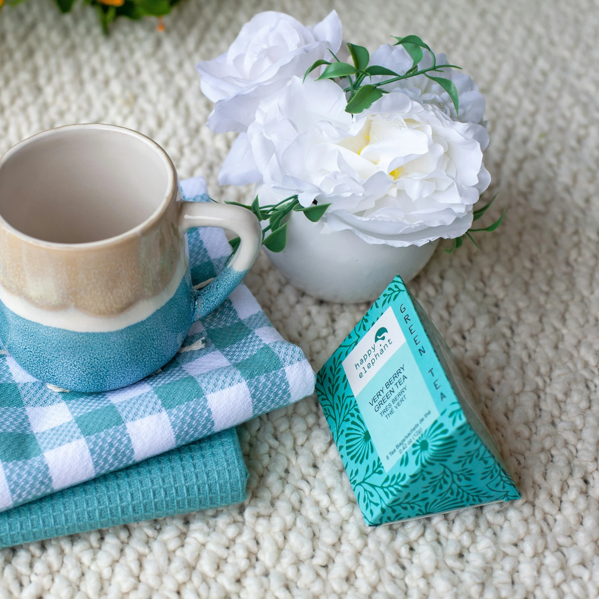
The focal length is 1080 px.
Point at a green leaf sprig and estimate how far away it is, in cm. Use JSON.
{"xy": [375, 89], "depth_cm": 51.1}
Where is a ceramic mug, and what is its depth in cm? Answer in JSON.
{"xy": [99, 256], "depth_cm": 45.2}
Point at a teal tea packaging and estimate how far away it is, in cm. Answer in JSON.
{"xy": [407, 417], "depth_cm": 47.9}
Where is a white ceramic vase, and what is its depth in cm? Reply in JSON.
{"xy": [343, 261], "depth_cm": 55.9}
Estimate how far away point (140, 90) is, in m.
0.73
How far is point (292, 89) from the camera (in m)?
0.52
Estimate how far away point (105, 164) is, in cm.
50.8
